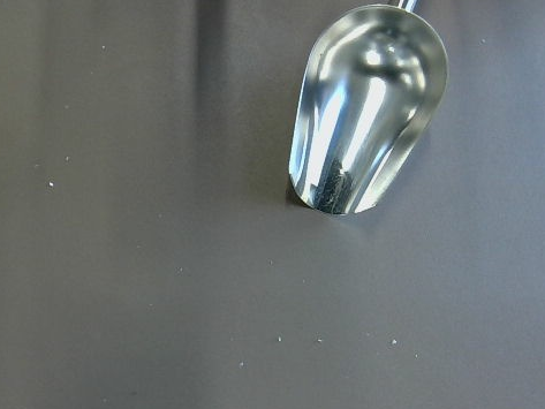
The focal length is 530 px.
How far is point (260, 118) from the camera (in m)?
0.41
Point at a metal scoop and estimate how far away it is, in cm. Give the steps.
Location: (376, 69)
Opposite edges: (313, 46), (430, 116)
Apparent span = sqrt((430 - 313)^2 + (116 - 46)^2) = 136 px
Real span: about 9.6 cm
Depth = focal length * real span / apparent span = 530 * 9.6 / 136 = 37.4 cm
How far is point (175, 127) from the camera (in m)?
0.41
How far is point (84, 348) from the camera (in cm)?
38.4
